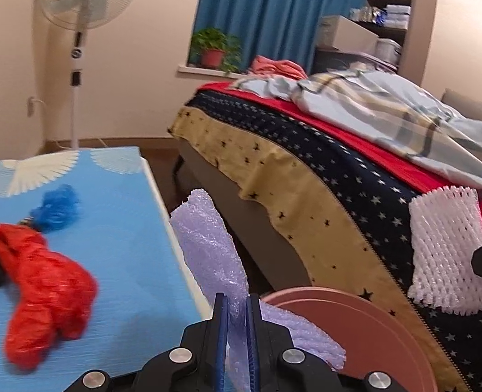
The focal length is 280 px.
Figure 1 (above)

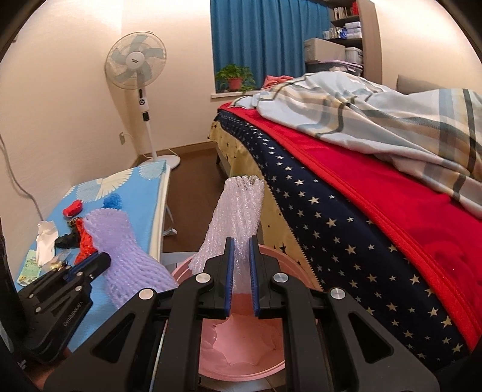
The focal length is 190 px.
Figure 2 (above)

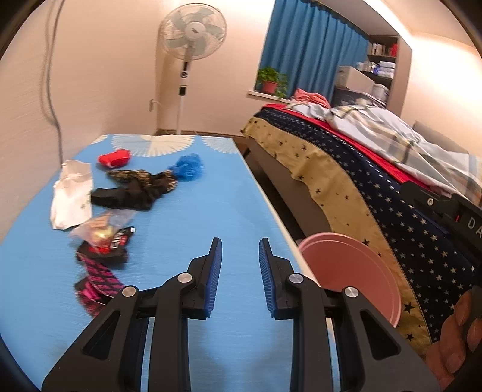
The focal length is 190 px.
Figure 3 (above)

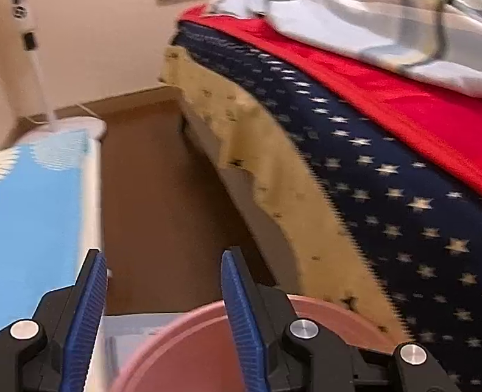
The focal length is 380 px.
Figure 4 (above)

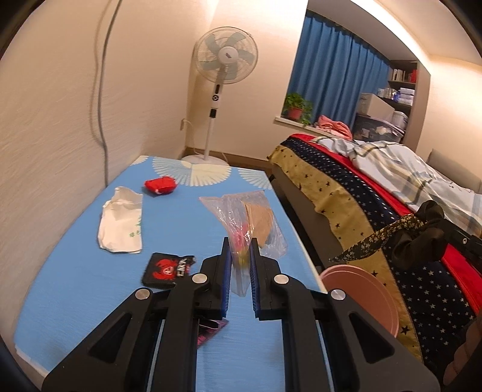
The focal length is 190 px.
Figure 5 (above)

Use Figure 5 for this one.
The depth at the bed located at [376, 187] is 47.5 cm.
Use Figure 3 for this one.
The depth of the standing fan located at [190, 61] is 99.0 cm.
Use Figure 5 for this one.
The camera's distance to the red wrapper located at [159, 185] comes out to 42.2 cm.
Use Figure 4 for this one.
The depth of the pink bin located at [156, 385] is 31.8 cm.
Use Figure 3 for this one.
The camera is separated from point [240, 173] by 40.5 cm.
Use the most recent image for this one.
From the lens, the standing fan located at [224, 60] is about 96.2 cm away.
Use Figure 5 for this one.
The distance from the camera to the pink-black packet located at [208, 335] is 17.7 cm.
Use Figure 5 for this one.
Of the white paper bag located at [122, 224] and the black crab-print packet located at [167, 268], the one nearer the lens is the black crab-print packet.
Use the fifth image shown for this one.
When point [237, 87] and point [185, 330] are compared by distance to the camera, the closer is point [185, 330].
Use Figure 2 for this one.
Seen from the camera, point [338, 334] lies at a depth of 4.5 cm.
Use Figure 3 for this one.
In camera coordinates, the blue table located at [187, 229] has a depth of 24.7 cm.
